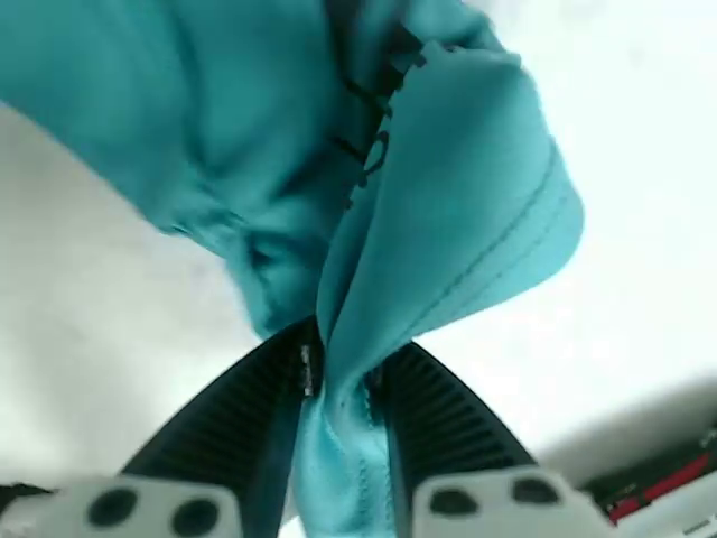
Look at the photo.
<question>So which is further, pixel (202,456) or pixel (236,311)?</question>
<answer>pixel (236,311)</answer>
<question>Are the camera and pixel (20,278) separated by more than 52cm? (Y/N)</question>
<answer>N</answer>
<question>Compare the depth of pixel (530,34) and pixel (24,487); which is closer to the camera?</question>
<answer>pixel (530,34)</answer>
<question>Distance of pixel (202,456) relative to pixel (686,318)?</question>
<answer>approximately 21.0cm</answer>
<question>dist pixel (685,386) to pixel (24,487)?</question>
<answer>approximately 32.7cm</answer>
<question>how far is pixel (530,34) from pixel (20,278) in real life</question>
<answer>approximately 21.7cm</answer>
<question>Camera-to-pixel (685,386) range?</question>
<answer>approximately 23.3cm</answer>
